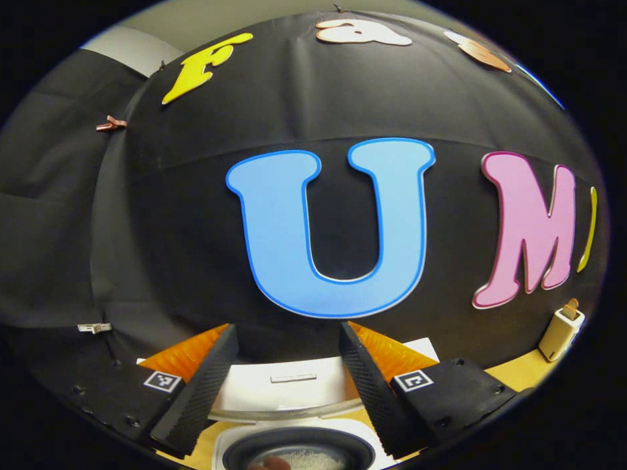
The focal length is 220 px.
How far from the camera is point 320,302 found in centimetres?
33.2

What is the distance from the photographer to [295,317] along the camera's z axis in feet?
1.157

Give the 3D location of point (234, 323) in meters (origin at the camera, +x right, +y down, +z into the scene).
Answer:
(-0.161, 0.211, 0.387)

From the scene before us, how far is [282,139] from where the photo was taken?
1.016 feet

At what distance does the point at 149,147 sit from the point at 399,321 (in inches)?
28.57

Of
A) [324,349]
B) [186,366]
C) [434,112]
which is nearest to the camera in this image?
[186,366]

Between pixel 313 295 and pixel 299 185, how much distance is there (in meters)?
0.199

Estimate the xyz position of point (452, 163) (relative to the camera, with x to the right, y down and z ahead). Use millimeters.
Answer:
(213, -122, 254)

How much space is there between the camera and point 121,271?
38.3cm

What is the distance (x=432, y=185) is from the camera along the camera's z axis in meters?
0.267

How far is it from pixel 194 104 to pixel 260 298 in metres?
0.532

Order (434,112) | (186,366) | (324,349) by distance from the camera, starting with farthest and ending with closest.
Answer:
1. (324,349)
2. (434,112)
3. (186,366)

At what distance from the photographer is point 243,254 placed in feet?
1.134

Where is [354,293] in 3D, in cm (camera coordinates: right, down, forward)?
(6.6, 10.4, 31.8)

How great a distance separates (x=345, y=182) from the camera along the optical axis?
29.6 cm

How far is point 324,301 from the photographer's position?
33.0cm

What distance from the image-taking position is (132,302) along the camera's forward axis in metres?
0.386

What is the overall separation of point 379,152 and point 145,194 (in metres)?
0.512

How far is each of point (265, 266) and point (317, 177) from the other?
0.594 feet

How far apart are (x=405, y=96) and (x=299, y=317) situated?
1.571 ft

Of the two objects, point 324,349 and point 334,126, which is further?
point 324,349

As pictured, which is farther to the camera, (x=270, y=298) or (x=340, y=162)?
(x=270, y=298)
